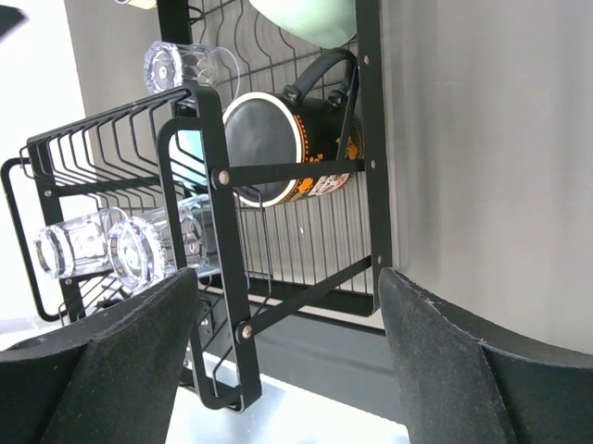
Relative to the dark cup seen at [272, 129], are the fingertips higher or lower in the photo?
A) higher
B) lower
B)
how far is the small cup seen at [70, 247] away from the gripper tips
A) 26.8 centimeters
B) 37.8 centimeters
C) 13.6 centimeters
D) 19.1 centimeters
A)
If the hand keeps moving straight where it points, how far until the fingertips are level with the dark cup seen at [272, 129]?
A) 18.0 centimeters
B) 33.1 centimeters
A)
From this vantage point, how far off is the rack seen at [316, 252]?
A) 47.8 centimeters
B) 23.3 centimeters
A)
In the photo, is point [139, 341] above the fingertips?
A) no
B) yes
A)
